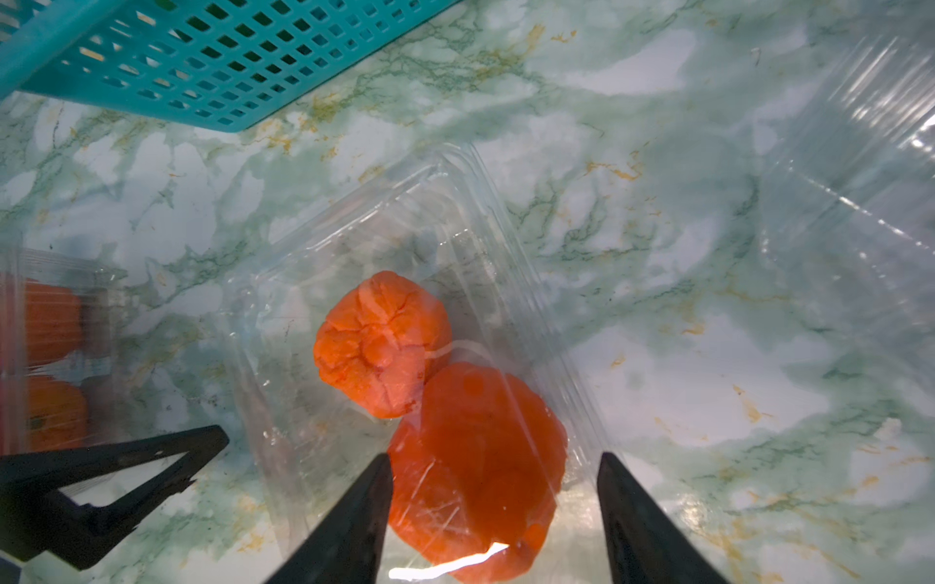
- Of the orange near (384,327) and the container near (423,224), which would the gripper's fingertips have to travel a shorter distance to reach?
- the orange
- The gripper stays where it is. In which sideways direction in the picture should the teal basket near (202,63) be moved to line up with it?
- right
- Would going 80 millimeters forward take the gripper's fingertips beyond the teal basket near (202,63)? True or false?
- false
- Relative to where the container near (423,224) is in the frame, is the teal basket near (202,63) up or down?
- up
